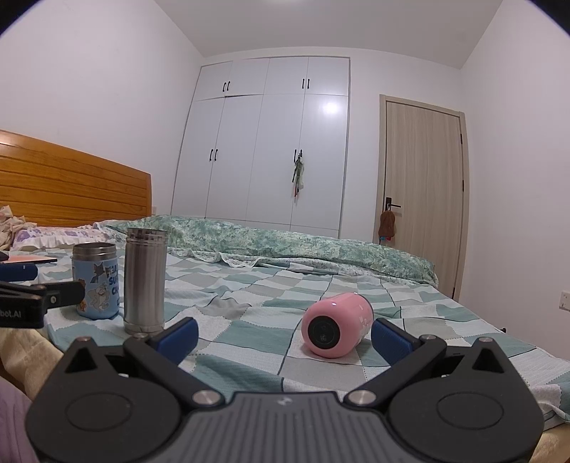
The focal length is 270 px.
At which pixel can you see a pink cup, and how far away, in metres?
(335,326), 0.323 metres

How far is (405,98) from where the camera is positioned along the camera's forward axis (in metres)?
2.11

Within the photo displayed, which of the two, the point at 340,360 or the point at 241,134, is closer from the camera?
the point at 340,360

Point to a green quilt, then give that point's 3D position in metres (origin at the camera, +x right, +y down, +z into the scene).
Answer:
[303, 246], at (0.074, -0.047, 1.176)

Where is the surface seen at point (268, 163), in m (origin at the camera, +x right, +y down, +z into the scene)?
(-0.167, -0.876, 2.377)

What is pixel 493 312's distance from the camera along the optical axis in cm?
152.4

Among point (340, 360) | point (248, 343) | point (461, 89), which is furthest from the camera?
point (461, 89)

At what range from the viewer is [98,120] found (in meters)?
1.40

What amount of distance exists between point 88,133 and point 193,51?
1.77 meters

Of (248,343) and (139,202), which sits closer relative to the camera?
(248,343)

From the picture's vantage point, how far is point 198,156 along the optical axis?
2.52 meters

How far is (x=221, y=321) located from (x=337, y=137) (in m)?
2.27

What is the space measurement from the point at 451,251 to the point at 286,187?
1658mm

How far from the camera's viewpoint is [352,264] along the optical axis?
3.584ft

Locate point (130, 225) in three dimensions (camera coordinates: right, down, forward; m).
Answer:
(-0.900, -0.182, 1.329)

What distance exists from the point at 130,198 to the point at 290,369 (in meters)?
2.13

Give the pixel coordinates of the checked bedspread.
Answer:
(249, 296)

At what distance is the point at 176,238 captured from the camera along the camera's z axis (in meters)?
1.29

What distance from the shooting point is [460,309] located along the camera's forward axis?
1.801 feet

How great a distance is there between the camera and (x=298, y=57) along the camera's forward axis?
2.27 m
